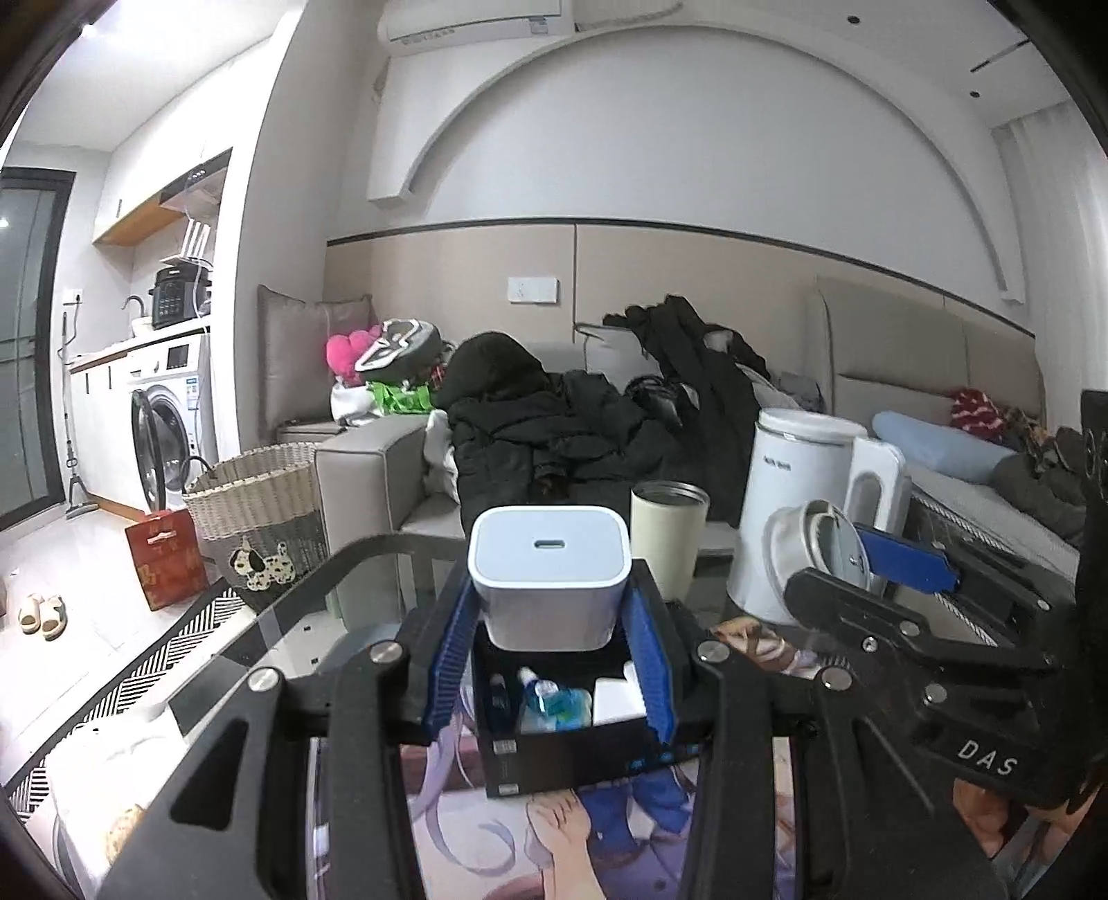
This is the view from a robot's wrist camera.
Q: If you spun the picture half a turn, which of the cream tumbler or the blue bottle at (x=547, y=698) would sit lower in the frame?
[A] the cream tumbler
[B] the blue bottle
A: A
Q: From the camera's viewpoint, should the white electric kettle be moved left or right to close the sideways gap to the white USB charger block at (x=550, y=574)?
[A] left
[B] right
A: A
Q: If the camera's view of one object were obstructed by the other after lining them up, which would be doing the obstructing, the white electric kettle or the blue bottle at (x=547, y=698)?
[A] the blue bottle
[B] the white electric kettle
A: A
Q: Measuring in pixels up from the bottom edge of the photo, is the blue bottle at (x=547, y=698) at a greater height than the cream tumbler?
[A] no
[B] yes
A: A
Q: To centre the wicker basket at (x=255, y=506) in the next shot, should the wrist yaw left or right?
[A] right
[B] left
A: B
